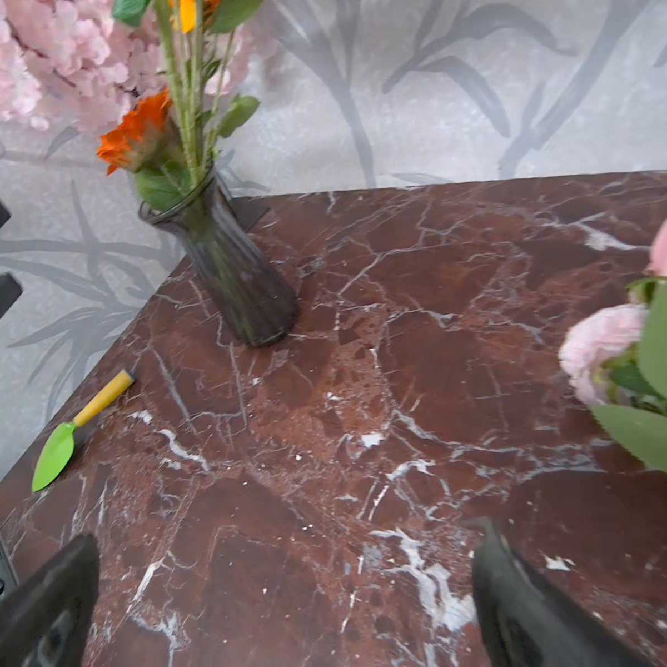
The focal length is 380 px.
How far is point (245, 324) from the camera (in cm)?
48.8
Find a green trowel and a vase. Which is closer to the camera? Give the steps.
Green trowel: at (56, 454), depth ≈ 56.7 cm
Vase: at (252, 295), depth ≈ 45.9 cm
Depths: 45.9 < 56.7
Closer: vase
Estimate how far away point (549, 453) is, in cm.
29.3
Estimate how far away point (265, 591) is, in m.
0.330
